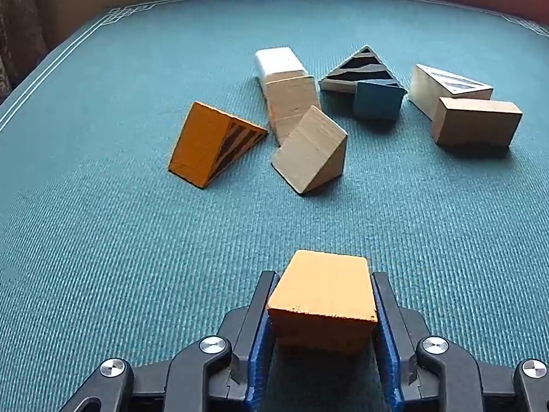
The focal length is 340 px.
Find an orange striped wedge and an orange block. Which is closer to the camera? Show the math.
Orange striped wedge: pixel (214, 145), depth ≈ 16.5 cm
Orange block: pixel (324, 307), depth ≈ 8.8 cm
Comparison: 8.8 < 16.5
Closer to the camera: orange block
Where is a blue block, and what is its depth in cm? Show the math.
Pixel: (379, 99)
Edge pixels: (354, 98), (402, 102)
Span in pixels = sqrt((402 - 354)^2 + (102 - 98)^2) = 48 px
Physical span ≈ 3.0 cm
Distance = focal length * physical span / span in pixels = 340 * 3.0 / 48 = 21.2 cm
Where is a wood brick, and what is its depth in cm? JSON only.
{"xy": [477, 121], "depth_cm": 18.9}
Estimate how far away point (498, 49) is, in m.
0.331
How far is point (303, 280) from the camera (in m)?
0.102
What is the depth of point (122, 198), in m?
0.160
